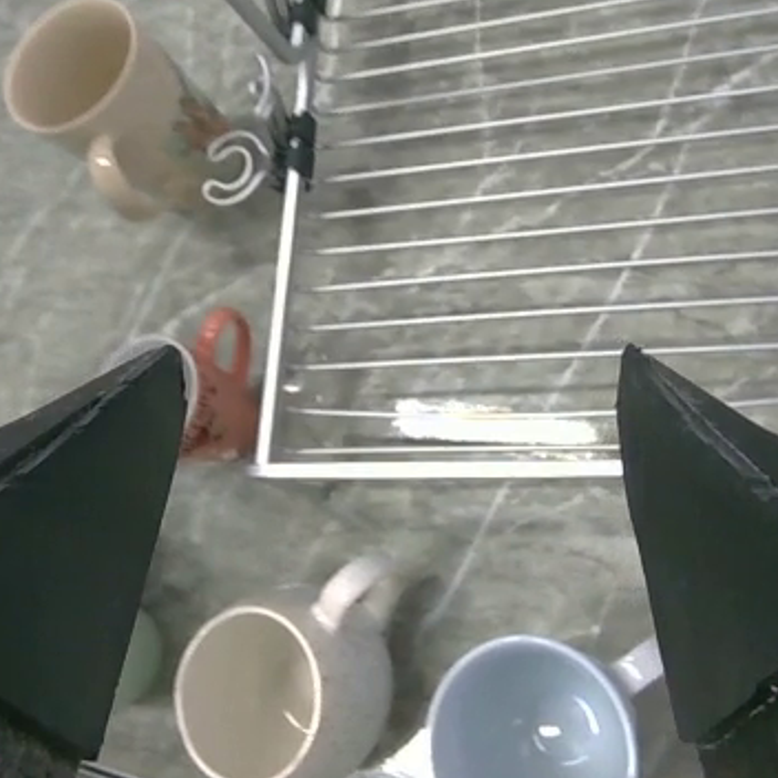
Q1. Which side is the cup on compared to the cream mug at (122, 89) in the image, right or left?
A1. Right.

Q2. From the small reddish-brown mug at (219, 425), is the gripper toward the right or left edge of the image?
A2. Right.

Q3. Would the fingertips go beyond being level with the cream mug at (122, 89) if the gripper moved 70 cm the way it points? Write 1 for yes and 0 for no.
A3. 1

Q4. If the cream mug at (122, 89) were slid to the small reddish-brown mug at (219, 425), which way would it move in the image, down or up?
A4. Down.

Q5. If the cup were slid to the small reddish-brown mug at (219, 425), which way would it move in the image, down or up?
A5. Up.

